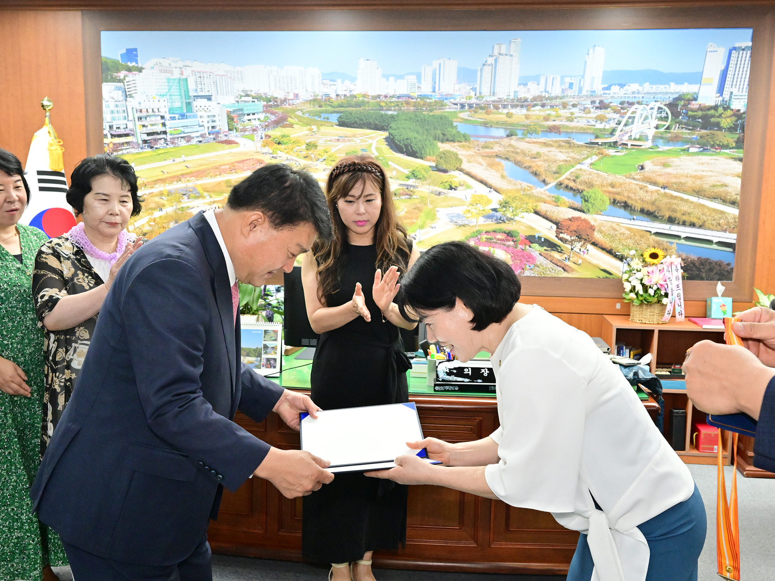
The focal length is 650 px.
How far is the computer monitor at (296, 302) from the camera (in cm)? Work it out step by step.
Edge pixels: (296, 266), (302, 346)
True size ~ 37.9 cm
Apparent size = sqrt((302 - 296)**2 + (346 - 266)**2) = 80 px
Depth = focal length * true size / apparent size = 650 * 37.9 / 80 = 307.9 cm
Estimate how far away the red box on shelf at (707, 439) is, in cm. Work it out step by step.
Edge pixels: (706, 422), (706, 452)
True size ~ 21.3 cm
Apparent size = 452 - 422 = 30 px
Depth = focal length * true size / apparent size = 650 * 21.3 / 30 = 461.5 cm
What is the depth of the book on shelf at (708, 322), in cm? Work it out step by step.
Edge pixels: (687, 317), (723, 320)
True size ~ 26.4 cm
Apparent size = sqrt((723 - 687)**2 + (320 - 317)**2) = 36 px
Depth = focal length * true size / apparent size = 650 * 26.4 / 36 = 476.7 cm
